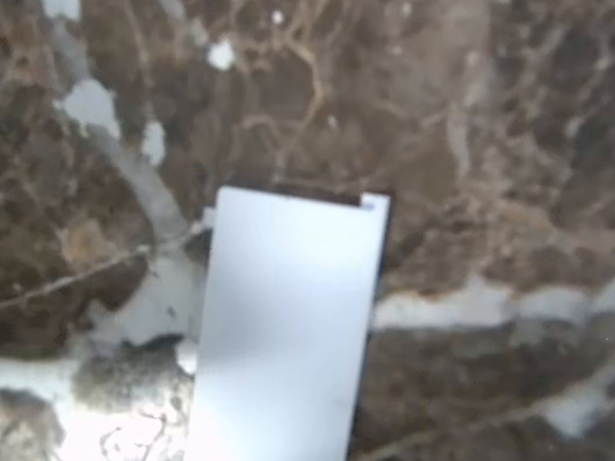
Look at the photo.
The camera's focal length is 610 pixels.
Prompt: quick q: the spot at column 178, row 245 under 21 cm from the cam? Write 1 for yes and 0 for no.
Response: 1

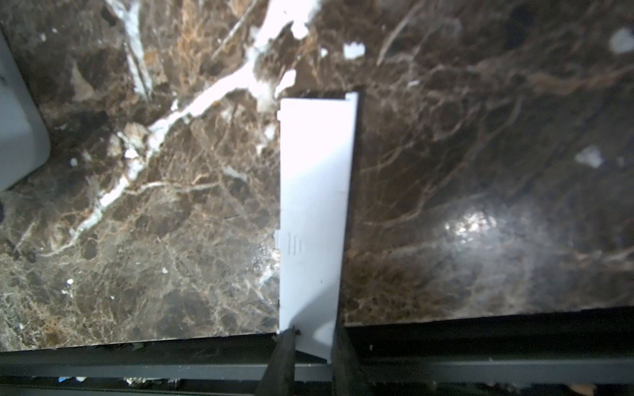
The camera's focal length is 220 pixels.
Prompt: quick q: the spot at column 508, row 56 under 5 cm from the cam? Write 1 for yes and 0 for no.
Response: 0

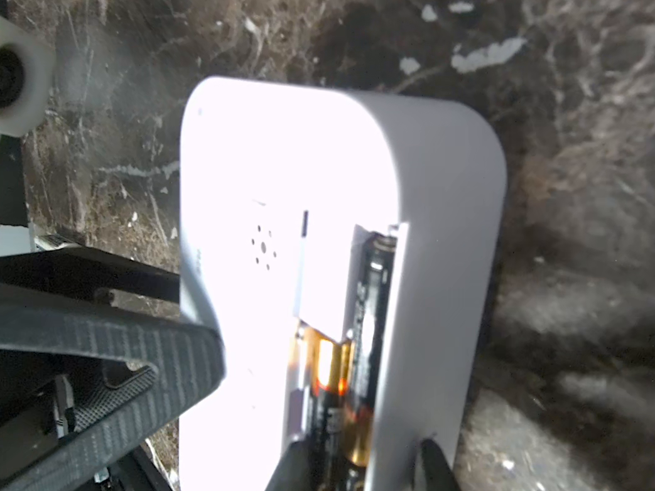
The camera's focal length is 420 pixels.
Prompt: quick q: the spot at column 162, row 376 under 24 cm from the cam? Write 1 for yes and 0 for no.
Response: 1

